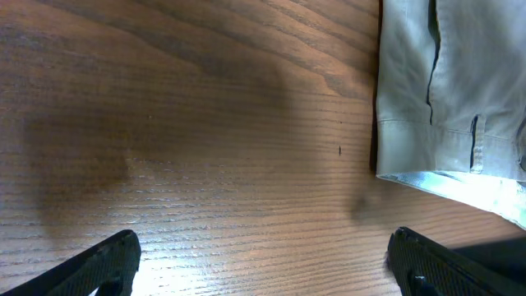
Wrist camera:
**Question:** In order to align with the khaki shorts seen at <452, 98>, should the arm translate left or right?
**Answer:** right

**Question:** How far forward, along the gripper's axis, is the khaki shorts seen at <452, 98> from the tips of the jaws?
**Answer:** 5.8 in

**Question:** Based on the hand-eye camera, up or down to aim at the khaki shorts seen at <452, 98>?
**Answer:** up

